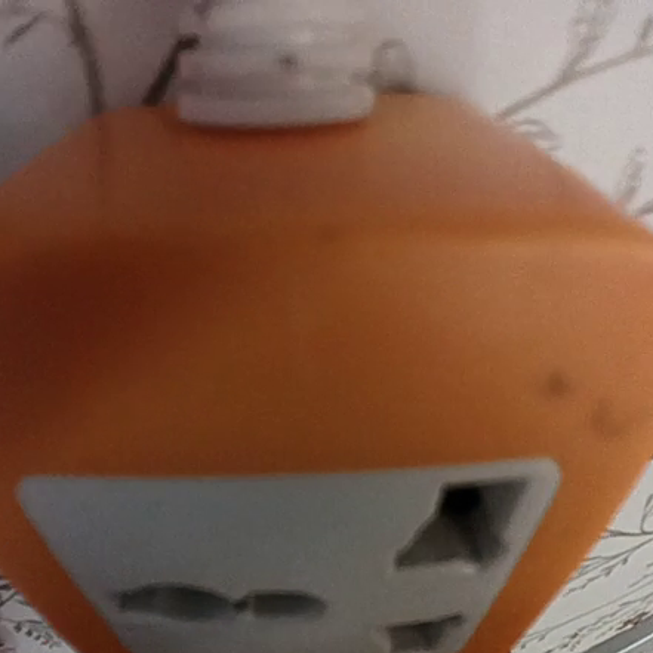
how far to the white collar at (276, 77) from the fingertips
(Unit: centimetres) 9.3 centimetres away.
